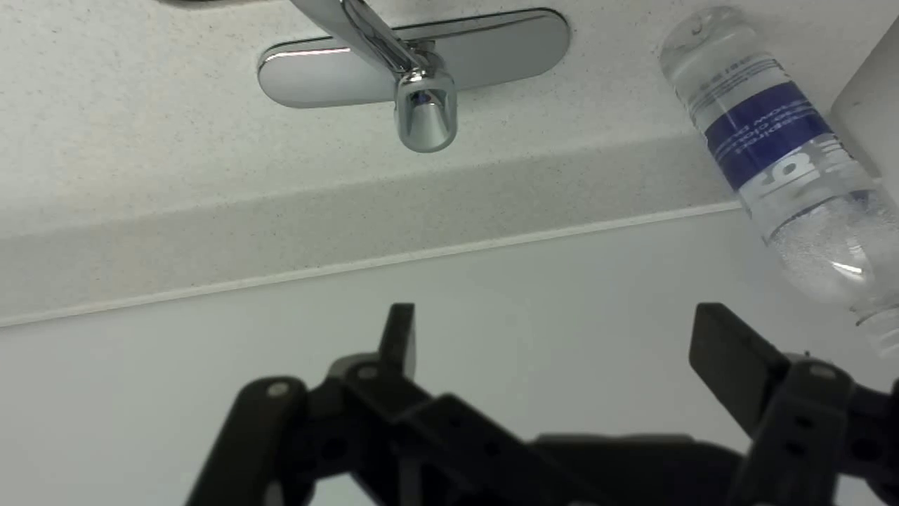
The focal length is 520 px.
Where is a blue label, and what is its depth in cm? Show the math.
Position in the image: (772, 121)
Opposite edges: (745, 99), (780, 157)
Span in pixels = √((780 − 745)² + (157 − 99)²) = 68 px
Actual span ≈ 5.2 cm
Distance from the camera = focal length × actual span / span in pixels = 520 × 5.2 / 68 = 39.8 cm
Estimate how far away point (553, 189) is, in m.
0.53
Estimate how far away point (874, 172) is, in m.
0.55
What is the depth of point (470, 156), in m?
0.54
